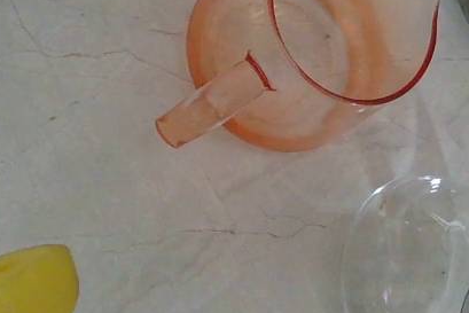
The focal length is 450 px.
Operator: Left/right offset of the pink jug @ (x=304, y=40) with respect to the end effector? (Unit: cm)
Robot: 0.4 right
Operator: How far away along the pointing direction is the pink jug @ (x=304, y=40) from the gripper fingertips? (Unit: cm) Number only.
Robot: 17.7
